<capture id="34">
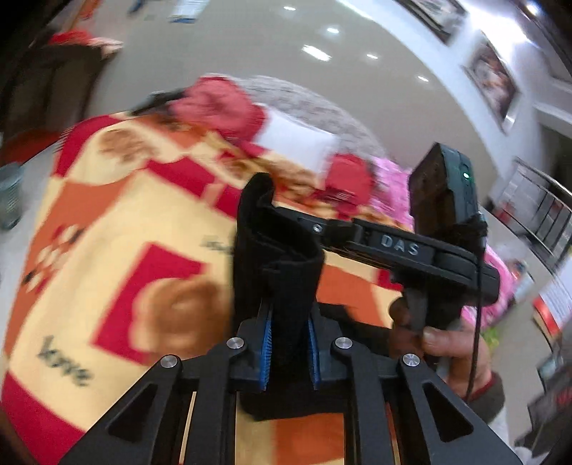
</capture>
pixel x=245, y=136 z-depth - 747 mm
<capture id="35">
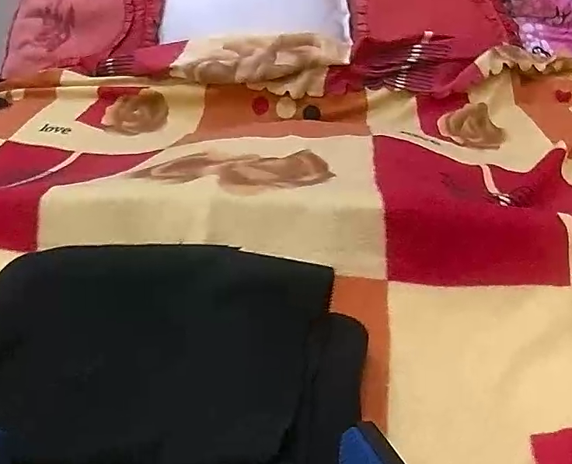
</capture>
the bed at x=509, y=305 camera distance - 269 mm
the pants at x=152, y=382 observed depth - 189 mm
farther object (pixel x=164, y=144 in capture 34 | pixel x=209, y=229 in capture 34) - Pixel x=164, y=144 in capture 34
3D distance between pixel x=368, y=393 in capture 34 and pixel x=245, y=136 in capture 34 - 835 mm
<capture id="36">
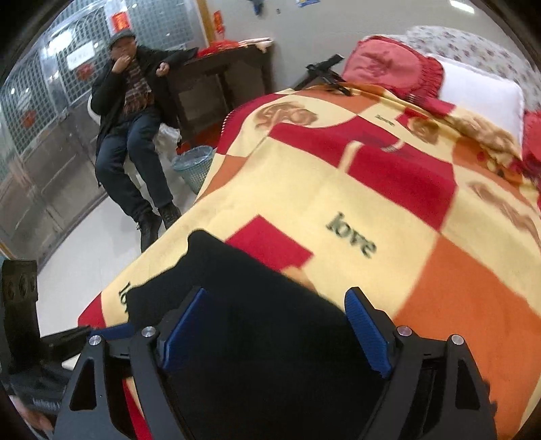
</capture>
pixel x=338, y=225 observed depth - 200 mm
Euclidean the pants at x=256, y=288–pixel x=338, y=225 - 103 mm
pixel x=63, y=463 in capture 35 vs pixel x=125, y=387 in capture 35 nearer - Pixel x=63, y=463 in capture 35
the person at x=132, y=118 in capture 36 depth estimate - 826 mm
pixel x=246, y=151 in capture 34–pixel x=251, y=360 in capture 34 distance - 747 mm
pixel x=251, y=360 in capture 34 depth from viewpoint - 71 mm
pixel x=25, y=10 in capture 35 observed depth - 823 mm
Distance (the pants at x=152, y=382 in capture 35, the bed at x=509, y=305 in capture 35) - 213 mm
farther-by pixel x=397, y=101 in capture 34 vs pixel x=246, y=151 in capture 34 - 299 mm
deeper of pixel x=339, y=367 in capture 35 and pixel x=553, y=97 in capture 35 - Pixel x=553, y=97 in capture 35
